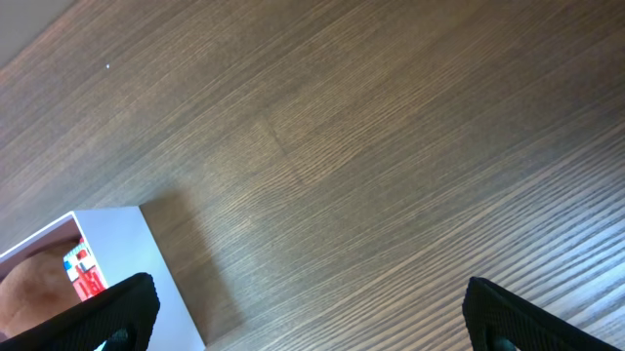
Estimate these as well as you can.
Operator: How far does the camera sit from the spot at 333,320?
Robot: 344 millimeters
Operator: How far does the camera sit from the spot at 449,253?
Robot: 326 millimeters
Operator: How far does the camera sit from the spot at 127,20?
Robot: 406 millimeters
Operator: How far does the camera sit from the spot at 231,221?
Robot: 369 millimeters
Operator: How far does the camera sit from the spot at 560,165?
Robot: 312 millimeters
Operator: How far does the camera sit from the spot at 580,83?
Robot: 312 millimeters
